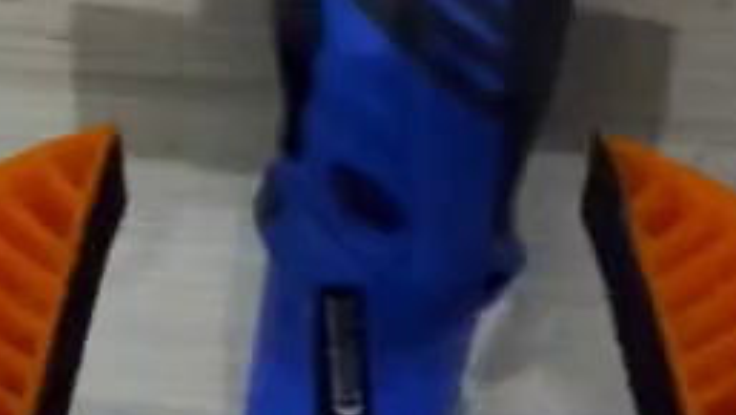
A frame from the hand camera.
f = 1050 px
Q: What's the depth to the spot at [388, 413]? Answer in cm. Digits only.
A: 23.7
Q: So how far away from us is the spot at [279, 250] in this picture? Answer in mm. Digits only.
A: 219
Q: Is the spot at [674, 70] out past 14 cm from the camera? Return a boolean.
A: true
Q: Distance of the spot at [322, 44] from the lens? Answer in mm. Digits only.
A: 198
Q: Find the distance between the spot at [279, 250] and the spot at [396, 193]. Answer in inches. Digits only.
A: 1.2
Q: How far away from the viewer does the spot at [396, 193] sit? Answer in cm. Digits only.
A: 20.5
